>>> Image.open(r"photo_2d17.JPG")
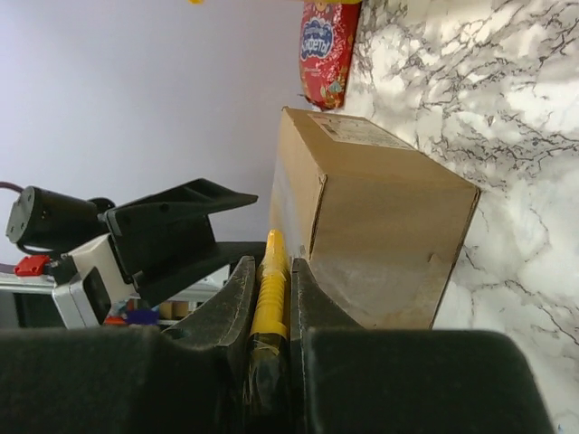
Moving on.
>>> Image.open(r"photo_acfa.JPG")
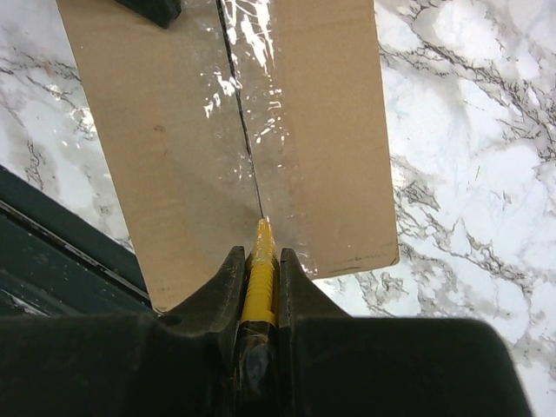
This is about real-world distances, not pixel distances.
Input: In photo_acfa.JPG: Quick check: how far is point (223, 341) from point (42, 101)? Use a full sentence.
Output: A straight line from point (223, 341) to point (42, 101) would be 0.299 meters long.
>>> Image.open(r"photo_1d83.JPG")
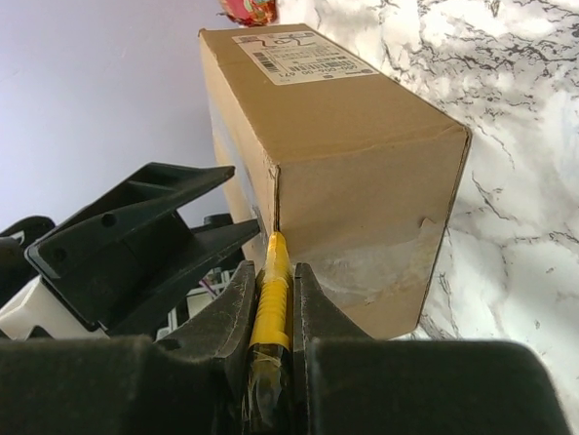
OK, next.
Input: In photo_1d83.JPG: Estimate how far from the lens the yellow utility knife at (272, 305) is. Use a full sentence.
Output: The camera sees the yellow utility knife at (272, 305) at a depth of 0.107 meters.
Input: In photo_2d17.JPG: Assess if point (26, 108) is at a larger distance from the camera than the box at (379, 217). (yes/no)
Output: yes
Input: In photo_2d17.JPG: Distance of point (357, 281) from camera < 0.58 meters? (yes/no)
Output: yes
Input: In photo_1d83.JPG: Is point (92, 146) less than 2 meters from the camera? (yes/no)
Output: yes
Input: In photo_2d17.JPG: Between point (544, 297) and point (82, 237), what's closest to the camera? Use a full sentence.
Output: Comparing point (544, 297) with point (82, 237), the nearer to the camera is point (544, 297).
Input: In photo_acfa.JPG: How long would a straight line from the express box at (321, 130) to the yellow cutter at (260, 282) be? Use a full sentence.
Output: distance from the express box at (321, 130) to the yellow cutter at (260, 282) is roughly 0.113 meters
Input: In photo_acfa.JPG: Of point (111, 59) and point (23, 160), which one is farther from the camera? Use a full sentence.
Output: Given point (23, 160) and point (111, 59), the farther one from the lens is point (23, 160).
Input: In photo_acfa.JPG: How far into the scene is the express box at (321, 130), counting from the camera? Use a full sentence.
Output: The estimated depth of the express box at (321, 130) from the camera is 0.193 meters.
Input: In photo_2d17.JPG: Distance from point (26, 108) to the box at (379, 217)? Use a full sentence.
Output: A straight line from the box at (379, 217) to point (26, 108) would be 0.861 meters long.
